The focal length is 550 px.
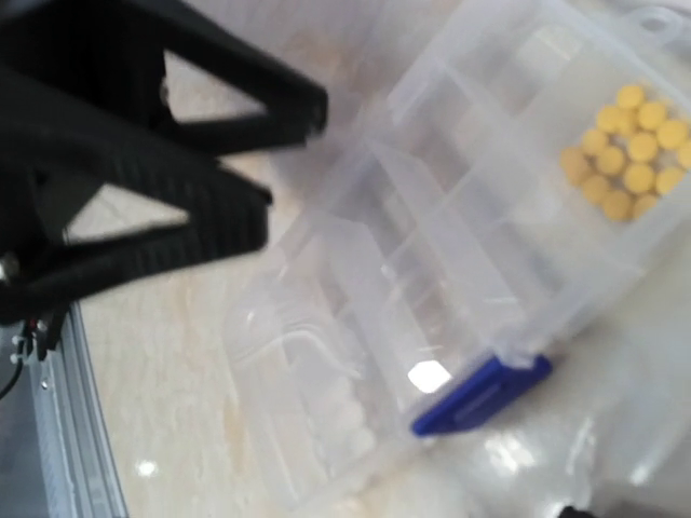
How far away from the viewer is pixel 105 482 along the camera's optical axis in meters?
0.285

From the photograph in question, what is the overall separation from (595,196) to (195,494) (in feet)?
0.598

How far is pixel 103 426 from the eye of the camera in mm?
299

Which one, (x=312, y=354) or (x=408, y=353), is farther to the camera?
(x=312, y=354)

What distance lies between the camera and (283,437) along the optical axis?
170mm

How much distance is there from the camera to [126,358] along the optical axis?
0.285 metres

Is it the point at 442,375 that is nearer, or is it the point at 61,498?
the point at 442,375

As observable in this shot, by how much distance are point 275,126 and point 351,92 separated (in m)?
0.031

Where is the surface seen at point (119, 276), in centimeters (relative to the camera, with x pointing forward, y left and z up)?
(12.1, 5.1, -0.4)

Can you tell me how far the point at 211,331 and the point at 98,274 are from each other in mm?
100

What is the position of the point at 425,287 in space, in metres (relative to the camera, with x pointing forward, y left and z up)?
(0.136, -0.021, -0.007)

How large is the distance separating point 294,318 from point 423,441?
0.064 meters

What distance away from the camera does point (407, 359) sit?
0.447 feet

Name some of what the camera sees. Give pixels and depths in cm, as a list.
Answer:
- latch (481, 394): 10.1 cm

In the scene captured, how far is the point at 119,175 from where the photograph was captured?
10.3 centimetres

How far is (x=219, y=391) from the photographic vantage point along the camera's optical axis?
0.203 meters

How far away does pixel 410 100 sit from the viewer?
15.1 centimetres

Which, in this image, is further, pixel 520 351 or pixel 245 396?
pixel 245 396
